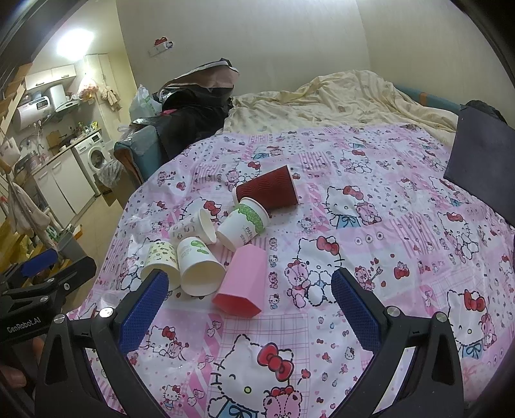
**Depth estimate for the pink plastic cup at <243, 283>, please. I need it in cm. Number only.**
24

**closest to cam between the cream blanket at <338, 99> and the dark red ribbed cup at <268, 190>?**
dark red ribbed cup

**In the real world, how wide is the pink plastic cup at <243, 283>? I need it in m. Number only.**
0.06

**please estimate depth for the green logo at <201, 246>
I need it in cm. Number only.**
31

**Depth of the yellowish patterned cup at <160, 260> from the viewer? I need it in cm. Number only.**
29

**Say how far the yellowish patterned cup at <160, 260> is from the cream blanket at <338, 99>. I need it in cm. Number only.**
137

